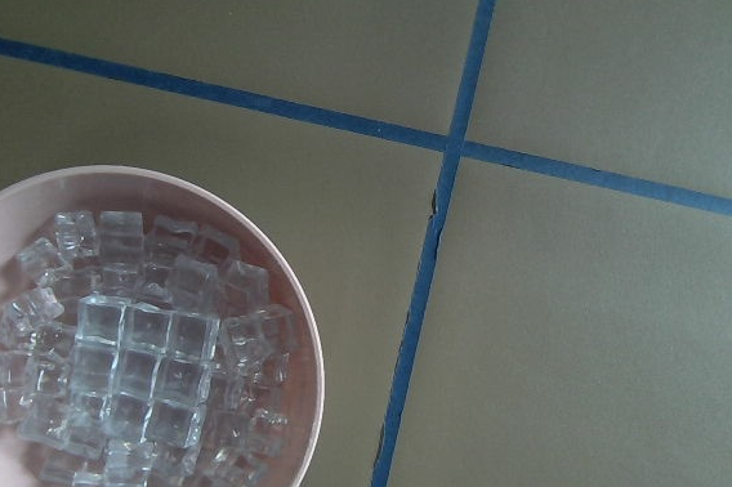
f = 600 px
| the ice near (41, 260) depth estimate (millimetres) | 319 |
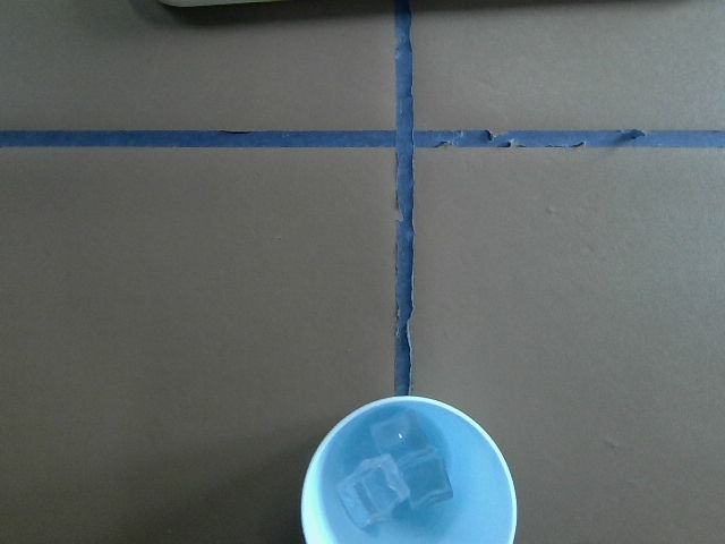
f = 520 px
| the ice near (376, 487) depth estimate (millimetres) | 259 |
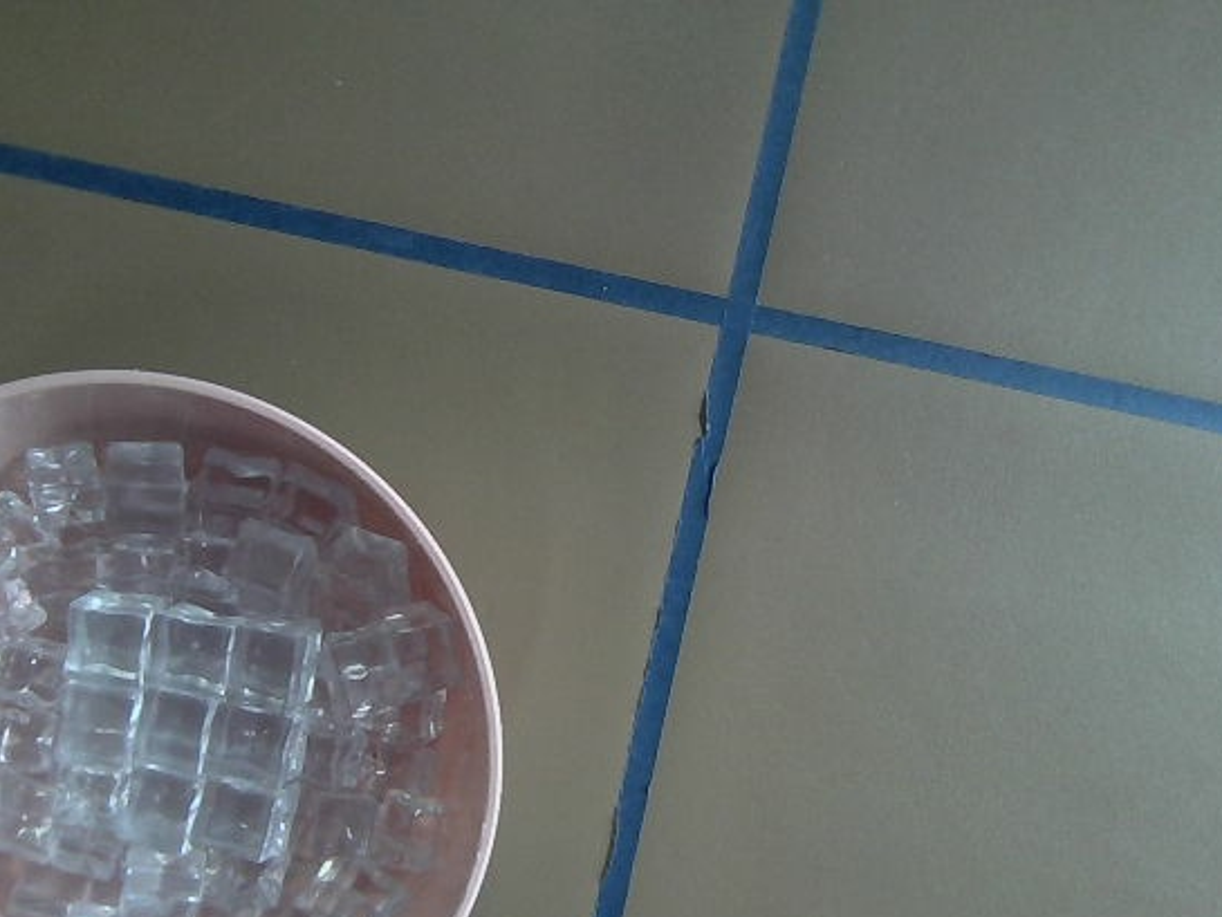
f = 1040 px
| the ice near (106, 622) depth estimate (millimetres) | 307 |
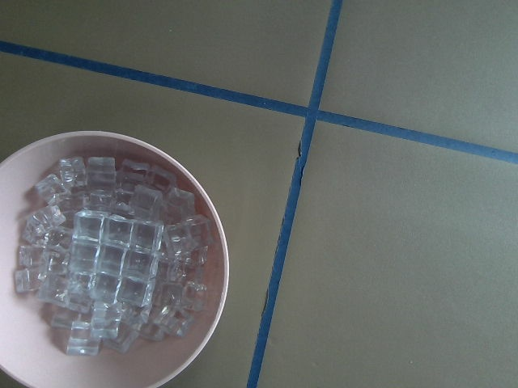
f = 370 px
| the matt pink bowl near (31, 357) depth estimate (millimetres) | 300 |
